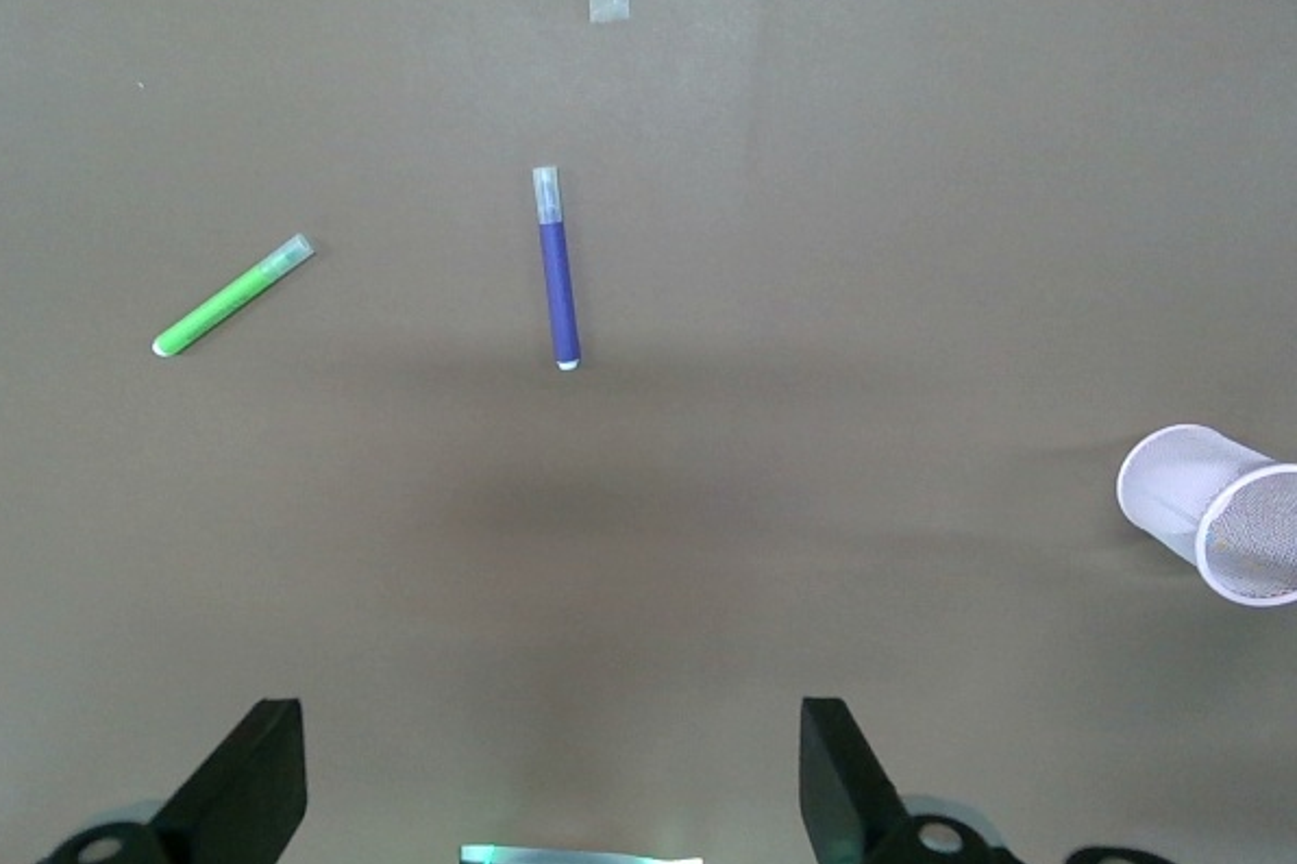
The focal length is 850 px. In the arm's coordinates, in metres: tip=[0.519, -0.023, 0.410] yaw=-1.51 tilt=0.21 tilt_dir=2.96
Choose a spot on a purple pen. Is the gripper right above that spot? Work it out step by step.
Purple pen: pixel (545, 177)
Going straight down, the gripper lands at: (621, 314)
Error right in the picture ≈ -0.047 m
Error up in the picture ≈ 0.088 m
Picture right, in the arm's axes = (cos(yaw), sin(yaw)) = (cos(-1.51), sin(-1.51)) = (0.061, -0.998)
Picture up, in the arm's axes = (-sin(yaw), cos(yaw)) = (0.998, 0.061)
Move = error right · picture right + error up · picture up = -0.047 · (0.061, -0.998) + 0.088 · (0.998, 0.061) = (0.085, 0.052) m
Target = tip + move = (0.519, -0.023) + (0.085, 0.052) = (0.604, 0.029) m
Length of the move = √(0.085² + 0.052²) = 0.100 m
Lined up (within 0.02 m)? 0.100 ≥ 0.02, so no
